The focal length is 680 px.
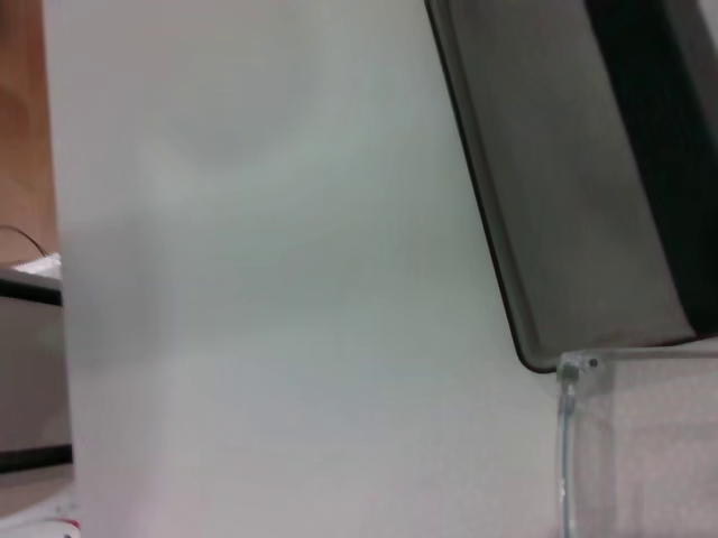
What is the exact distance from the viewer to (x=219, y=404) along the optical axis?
0.858 ft

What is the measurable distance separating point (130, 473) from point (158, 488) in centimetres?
1.3

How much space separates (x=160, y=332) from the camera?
10.72 inches

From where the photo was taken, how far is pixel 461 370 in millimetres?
245

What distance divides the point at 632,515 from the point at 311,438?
0.369 ft

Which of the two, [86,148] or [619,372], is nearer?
[619,372]

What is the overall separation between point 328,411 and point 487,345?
64 mm

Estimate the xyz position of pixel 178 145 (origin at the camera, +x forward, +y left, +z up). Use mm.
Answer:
(287, 79, 53)

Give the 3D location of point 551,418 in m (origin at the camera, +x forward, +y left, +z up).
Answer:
(0.236, -0.064, -0.051)

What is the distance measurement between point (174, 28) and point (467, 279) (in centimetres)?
16.9

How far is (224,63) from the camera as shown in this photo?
28.9 cm

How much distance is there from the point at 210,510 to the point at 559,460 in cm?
12.8

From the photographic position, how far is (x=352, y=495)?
0.24 metres

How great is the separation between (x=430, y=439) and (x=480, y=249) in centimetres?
7.2

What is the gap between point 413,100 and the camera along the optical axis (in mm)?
269

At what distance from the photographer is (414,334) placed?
251mm

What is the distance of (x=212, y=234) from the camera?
276 millimetres

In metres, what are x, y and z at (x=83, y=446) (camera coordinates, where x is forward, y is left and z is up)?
(0.270, 0.111, -0.069)

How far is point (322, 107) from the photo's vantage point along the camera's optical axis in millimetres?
277
